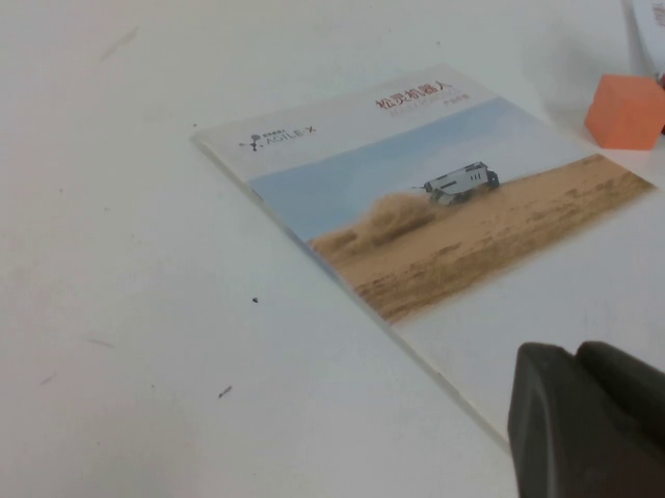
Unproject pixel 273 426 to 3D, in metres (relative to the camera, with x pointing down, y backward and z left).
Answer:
(0.067, -0.250, 0.021)

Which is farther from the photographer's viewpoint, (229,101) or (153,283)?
(229,101)

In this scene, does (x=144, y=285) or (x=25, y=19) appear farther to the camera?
(x=25, y=19)

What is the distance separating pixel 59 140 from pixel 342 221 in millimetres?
189

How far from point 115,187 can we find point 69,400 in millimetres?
150

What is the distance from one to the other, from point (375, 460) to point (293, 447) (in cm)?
3.2

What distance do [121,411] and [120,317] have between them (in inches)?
2.03

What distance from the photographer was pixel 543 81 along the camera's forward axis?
0.517m

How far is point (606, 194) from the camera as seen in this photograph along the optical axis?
0.395 metres

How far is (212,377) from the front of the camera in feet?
0.875

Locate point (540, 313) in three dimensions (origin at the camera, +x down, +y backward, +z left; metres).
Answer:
(0.028, -0.309, -0.105)

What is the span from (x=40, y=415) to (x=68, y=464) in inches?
1.04

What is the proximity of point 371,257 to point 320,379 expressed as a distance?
85 millimetres

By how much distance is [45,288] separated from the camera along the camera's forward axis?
11.78 inches

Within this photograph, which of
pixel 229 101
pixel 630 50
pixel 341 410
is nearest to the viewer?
pixel 341 410

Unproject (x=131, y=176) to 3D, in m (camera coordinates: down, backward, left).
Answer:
(-0.048, -0.374, 0.115)

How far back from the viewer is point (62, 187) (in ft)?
1.185

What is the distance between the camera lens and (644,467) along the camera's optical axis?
0.067m

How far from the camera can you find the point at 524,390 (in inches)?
4.26

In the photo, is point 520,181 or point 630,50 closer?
point 520,181

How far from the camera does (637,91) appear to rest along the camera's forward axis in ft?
1.400

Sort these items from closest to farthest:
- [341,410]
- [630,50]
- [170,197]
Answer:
[341,410], [170,197], [630,50]

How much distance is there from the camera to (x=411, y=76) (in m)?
0.507
